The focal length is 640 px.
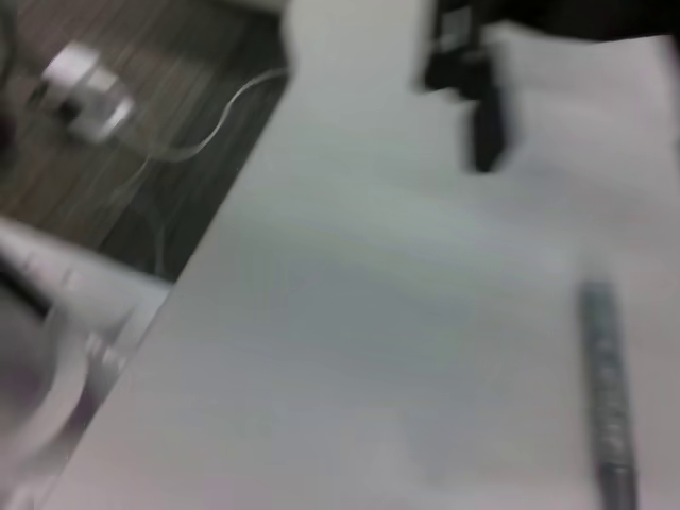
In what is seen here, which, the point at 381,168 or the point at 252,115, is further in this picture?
the point at 252,115

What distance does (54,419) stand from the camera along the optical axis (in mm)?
669

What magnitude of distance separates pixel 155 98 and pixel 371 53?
987mm

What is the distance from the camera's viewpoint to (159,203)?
3.753ft

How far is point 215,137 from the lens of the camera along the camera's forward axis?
1206 millimetres

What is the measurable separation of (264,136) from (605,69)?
18.5 centimetres

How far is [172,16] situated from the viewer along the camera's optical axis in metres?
1.337

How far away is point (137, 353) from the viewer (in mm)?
272

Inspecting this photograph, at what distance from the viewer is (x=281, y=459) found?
0.831 feet

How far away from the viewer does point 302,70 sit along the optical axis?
34.5cm

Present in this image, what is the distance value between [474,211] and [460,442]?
0.353ft

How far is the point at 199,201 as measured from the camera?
114.5 centimetres

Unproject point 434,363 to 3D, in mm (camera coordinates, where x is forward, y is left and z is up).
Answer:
(271, -37, -45)

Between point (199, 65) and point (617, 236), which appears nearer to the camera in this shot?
point (617, 236)

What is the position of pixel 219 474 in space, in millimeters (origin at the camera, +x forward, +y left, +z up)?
(250, 49, -84)

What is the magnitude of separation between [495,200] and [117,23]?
1.237 meters

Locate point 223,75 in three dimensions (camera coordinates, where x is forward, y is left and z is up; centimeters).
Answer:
(126.8, 24.2, 35.5)

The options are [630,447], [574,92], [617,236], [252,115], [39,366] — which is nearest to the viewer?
[630,447]

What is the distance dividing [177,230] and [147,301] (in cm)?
33.4

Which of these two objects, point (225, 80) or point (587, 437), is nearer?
point (587, 437)

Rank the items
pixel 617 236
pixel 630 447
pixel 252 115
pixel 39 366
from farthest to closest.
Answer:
pixel 252 115 > pixel 39 366 > pixel 617 236 > pixel 630 447

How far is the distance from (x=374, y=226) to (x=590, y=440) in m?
0.128

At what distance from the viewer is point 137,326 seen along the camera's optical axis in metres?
0.783
